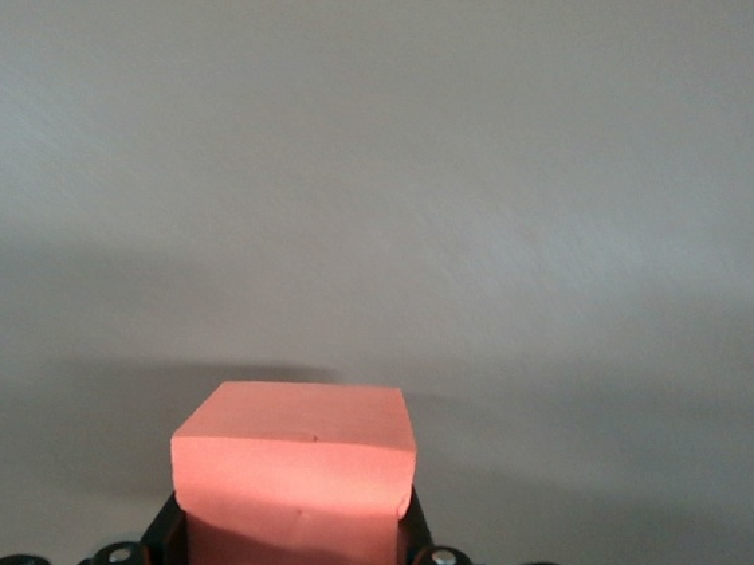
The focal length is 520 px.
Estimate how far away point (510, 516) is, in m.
0.242
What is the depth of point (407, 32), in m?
0.214
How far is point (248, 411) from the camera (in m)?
0.148
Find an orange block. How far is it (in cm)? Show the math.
Pixel: (293, 473)
Endpoints: (188, 513), (403, 513)
Span in the image = 403 - 188 = 215 px
True span ≈ 5.5 cm
Distance = focal length * true span / span in the image = 520 * 5.5 / 215 = 13.3 cm
